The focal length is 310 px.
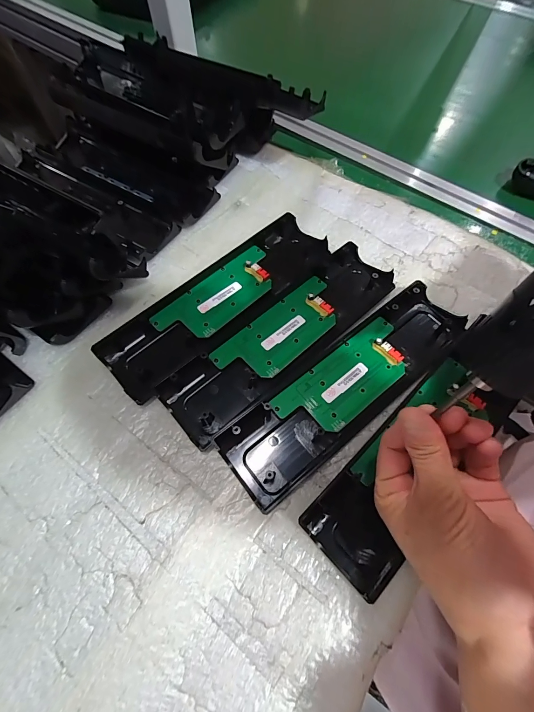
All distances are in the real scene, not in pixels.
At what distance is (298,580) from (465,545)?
4.78 inches

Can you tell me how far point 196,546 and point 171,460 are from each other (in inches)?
2.55

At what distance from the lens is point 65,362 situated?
290 mm

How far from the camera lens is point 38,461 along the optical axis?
0.822 feet

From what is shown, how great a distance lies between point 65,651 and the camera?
0.199 m

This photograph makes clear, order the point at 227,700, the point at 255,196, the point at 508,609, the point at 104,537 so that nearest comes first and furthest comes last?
the point at 508,609 → the point at 227,700 → the point at 104,537 → the point at 255,196

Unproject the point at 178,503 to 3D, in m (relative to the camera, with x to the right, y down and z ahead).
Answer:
(-0.067, 0.112, 0.238)

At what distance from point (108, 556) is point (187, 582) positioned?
0.059 m

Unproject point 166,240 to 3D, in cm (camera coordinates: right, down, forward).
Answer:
(-11.4, -13.1, 35.5)

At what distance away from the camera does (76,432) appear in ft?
0.854

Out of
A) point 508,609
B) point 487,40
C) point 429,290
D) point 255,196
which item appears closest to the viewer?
point 508,609

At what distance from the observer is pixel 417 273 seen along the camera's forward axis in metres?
0.340

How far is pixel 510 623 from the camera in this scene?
13.6 cm

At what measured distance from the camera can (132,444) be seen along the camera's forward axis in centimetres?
25.7

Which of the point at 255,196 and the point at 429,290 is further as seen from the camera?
the point at 255,196

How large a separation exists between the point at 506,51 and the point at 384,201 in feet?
1.883

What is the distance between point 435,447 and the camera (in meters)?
0.158

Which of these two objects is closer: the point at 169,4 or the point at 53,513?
the point at 53,513

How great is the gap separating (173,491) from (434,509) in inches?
7.08

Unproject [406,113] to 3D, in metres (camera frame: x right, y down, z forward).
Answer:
(0.400, -0.695, 0.897)

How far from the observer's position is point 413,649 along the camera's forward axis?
26.9cm

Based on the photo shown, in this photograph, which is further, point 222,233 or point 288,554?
point 222,233

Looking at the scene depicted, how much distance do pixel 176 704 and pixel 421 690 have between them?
0.697 ft
